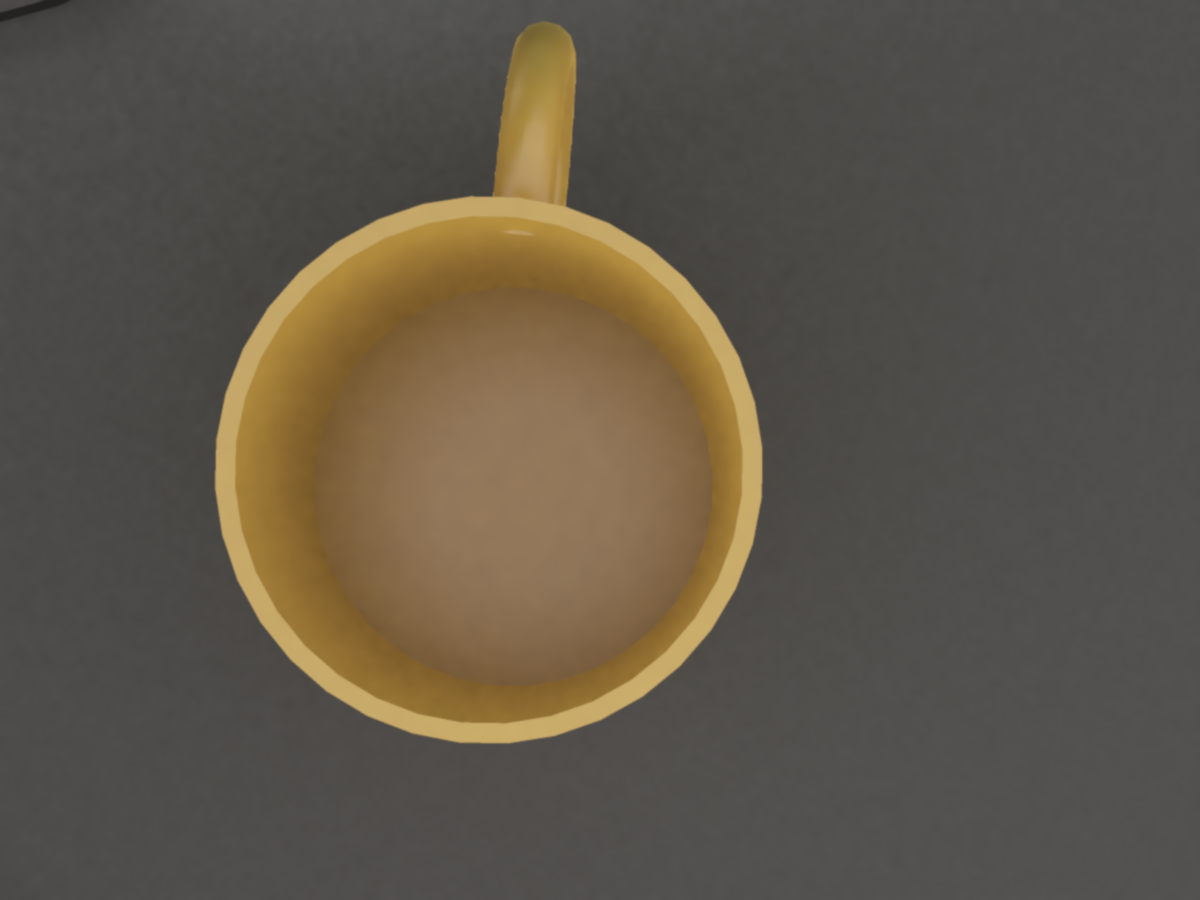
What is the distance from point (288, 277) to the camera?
44.2 centimetres

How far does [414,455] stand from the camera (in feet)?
1.430

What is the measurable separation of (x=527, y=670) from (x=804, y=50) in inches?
5.25

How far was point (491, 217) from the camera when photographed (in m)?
0.345

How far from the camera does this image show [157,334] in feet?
1.447

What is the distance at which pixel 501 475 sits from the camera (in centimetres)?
43.6

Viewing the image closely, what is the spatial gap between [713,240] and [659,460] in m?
0.045

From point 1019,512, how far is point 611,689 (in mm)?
127

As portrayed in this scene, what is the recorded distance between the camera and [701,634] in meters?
0.341

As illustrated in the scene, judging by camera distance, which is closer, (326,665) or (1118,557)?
(326,665)

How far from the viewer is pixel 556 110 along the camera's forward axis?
0.359 metres

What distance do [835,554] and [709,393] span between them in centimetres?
6.5

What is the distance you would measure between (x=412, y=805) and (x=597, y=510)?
6.8cm

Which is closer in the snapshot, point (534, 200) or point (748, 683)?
point (534, 200)

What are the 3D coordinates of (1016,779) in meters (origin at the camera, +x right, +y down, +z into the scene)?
(0.081, 0.064, 0.437)

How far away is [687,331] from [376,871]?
137 mm

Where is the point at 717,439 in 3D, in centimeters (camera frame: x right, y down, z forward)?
(2.1, -0.2, 40.2)

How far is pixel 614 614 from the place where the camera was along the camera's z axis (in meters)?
0.434

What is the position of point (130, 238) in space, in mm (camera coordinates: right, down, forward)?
(-92, -42, 442)

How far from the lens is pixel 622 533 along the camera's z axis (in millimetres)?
435

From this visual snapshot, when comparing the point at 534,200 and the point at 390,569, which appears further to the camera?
the point at 390,569
